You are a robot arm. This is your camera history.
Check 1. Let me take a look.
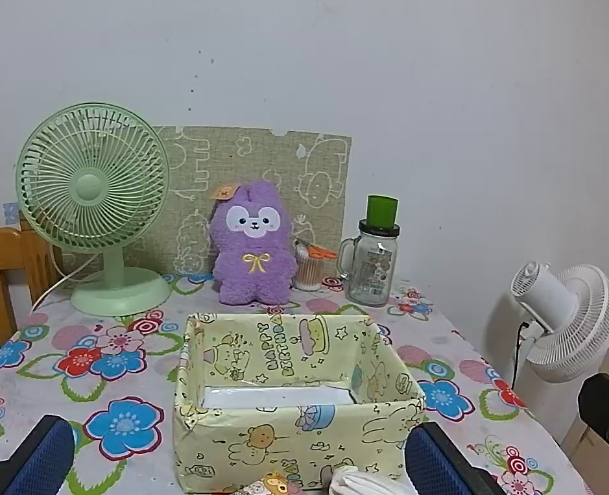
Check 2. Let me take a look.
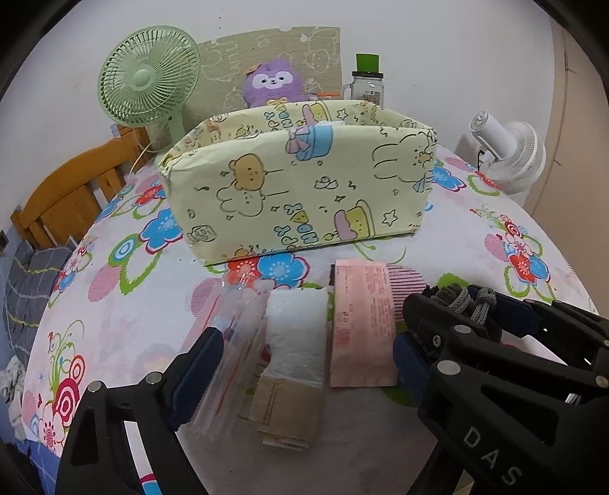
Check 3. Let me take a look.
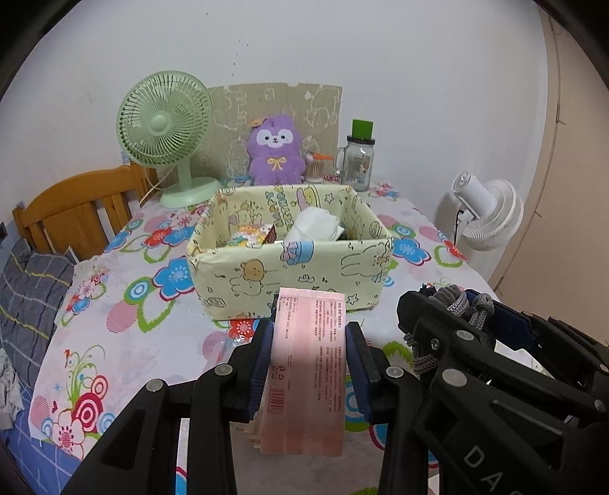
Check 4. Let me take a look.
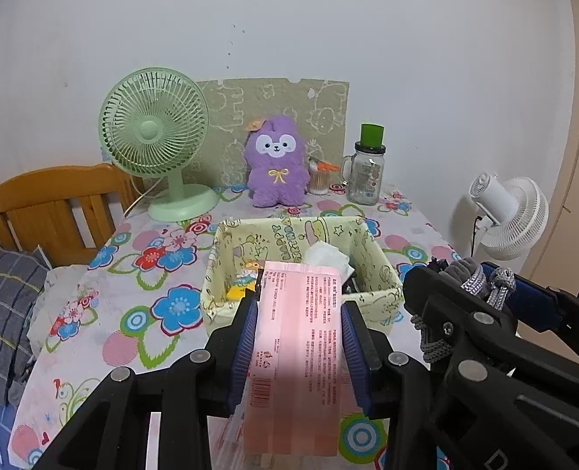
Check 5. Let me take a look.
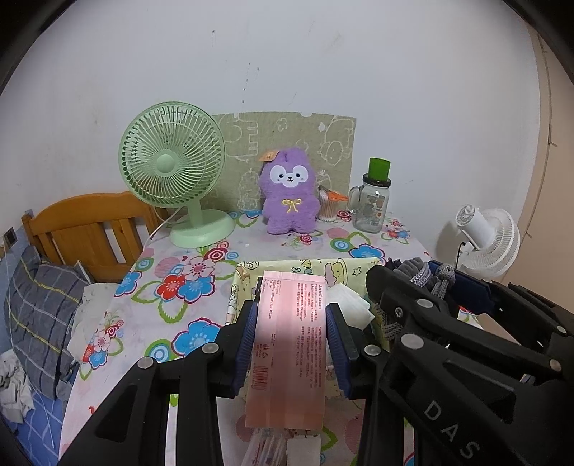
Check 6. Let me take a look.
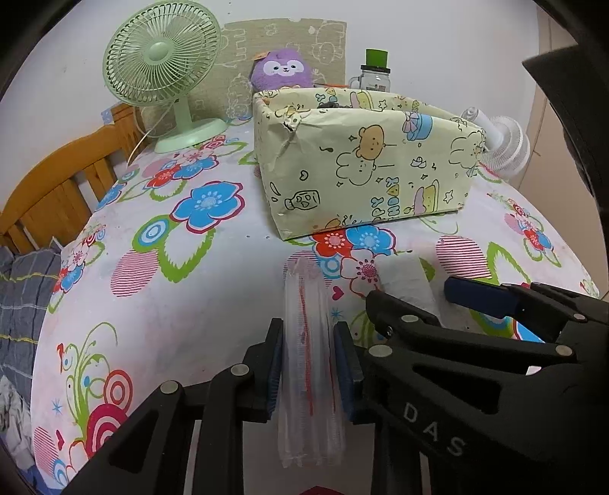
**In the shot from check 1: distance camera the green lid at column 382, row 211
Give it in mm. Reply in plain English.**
Measured from the camera, the green lid at column 382, row 211 is 658 millimetres away.

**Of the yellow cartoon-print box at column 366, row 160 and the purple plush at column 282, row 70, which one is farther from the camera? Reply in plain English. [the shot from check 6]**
Of the purple plush at column 282, row 70 and the yellow cartoon-print box at column 366, row 160, the one farther from the camera is the purple plush.

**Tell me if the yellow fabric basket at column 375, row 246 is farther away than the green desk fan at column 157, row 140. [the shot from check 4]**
nope

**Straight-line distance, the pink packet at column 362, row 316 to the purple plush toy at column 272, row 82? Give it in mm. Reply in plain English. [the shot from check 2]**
The distance of the pink packet at column 362, row 316 from the purple plush toy at column 272, row 82 is about 517 millimetres.

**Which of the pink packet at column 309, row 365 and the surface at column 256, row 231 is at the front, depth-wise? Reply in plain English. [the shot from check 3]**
Comparing the pink packet at column 309, row 365 and the surface at column 256, row 231, the smaller distance from the camera belongs to the pink packet at column 309, row 365.

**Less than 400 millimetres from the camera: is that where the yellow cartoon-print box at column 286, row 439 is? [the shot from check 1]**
yep

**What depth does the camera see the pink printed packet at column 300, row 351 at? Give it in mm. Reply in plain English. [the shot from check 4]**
The range from the camera to the pink printed packet at column 300, row 351 is 106 millimetres.

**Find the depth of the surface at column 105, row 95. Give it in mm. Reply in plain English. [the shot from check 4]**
The surface at column 105, row 95 is at a depth of 528 millimetres.

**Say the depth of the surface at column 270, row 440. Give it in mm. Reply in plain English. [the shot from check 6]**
Relative to the camera, the surface at column 270, row 440 sits at a depth of 93 millimetres.

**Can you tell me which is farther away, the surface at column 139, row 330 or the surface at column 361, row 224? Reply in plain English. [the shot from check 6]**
Out of the surface at column 139, row 330 and the surface at column 361, row 224, the one further from the camera is the surface at column 361, row 224.

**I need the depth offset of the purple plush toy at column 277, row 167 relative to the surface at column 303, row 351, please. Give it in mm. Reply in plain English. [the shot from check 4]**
The front-to-back separation from the surface at column 303, row 351 back to the purple plush toy at column 277, row 167 is 471 millimetres.

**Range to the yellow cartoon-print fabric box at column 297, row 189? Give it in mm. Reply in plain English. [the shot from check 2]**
The depth of the yellow cartoon-print fabric box at column 297, row 189 is 146 millimetres.

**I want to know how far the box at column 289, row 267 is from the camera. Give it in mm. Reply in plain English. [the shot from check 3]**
The estimated depth of the box at column 289, row 267 from the camera is 206 millimetres.

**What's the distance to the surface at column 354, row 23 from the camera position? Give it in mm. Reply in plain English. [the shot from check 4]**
Judging by eye, the surface at column 354, row 23 is 508 millimetres from the camera.

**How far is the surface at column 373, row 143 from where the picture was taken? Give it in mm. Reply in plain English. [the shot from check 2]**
The estimated depth of the surface at column 373, row 143 from the camera is 128 millimetres.

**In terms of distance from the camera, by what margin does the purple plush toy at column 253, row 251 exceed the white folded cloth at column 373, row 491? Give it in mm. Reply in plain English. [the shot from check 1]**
With the white folded cloth at column 373, row 491 set to zero depth, the purple plush toy at column 253, row 251 sits at 412 millimetres.

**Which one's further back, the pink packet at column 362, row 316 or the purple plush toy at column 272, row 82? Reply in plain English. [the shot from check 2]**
Given the pink packet at column 362, row 316 and the purple plush toy at column 272, row 82, the farther one from the lens is the purple plush toy.

